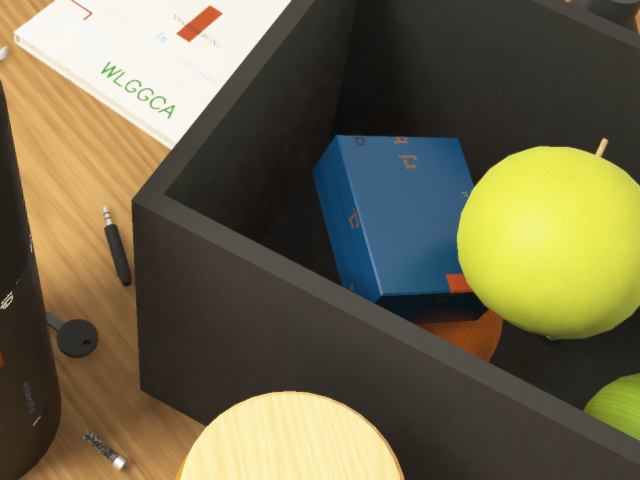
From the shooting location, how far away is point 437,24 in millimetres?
556

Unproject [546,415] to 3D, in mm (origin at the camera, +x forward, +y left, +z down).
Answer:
(403, -81, 63)

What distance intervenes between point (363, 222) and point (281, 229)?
0.495ft

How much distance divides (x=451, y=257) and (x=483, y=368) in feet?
0.311

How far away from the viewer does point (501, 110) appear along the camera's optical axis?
0.579 meters

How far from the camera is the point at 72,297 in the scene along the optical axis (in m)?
0.599

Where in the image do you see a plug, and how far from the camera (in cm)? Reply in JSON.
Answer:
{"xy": [117, 249], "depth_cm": 60.9}

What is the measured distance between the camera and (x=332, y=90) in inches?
24.14

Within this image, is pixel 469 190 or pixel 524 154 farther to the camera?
pixel 469 190

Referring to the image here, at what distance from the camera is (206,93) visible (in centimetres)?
67.2

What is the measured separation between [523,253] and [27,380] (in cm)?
21.6

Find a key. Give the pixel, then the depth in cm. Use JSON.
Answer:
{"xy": [74, 336], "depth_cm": 58.2}

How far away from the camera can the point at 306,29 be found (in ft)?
1.675

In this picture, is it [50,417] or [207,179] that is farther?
[50,417]

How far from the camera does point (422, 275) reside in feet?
1.592

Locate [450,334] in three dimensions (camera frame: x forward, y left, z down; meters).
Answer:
(0.528, -0.061, 0.044)

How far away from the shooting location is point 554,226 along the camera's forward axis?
428 mm

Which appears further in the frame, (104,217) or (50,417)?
(104,217)

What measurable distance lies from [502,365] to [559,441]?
192mm
